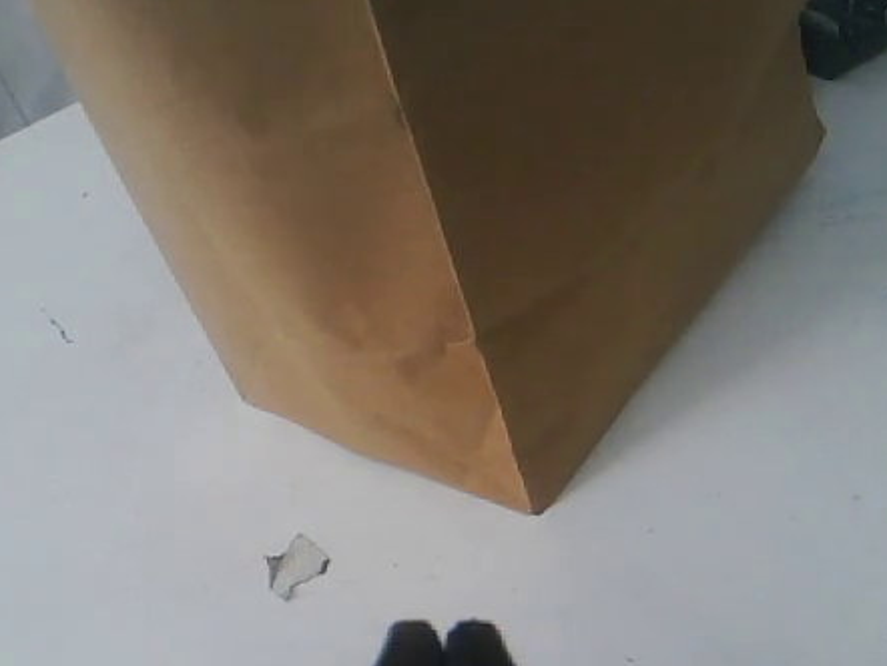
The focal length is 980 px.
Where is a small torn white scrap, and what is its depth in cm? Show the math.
Pixel: (304, 560)
Edges: (270, 585), (318, 546)
Span in pixels = √((318 − 270)² + (585 − 546)²) = 62 px
Real span ≈ 2.0 cm
Depth = focal length × real span ÷ span in pixels = 980 × 2.0 ÷ 62 = 31.6 cm
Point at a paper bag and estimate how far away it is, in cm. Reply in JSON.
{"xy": [442, 215], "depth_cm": 22.9}
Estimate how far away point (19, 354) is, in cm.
45.9
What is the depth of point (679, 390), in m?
0.334
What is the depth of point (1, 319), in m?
0.486
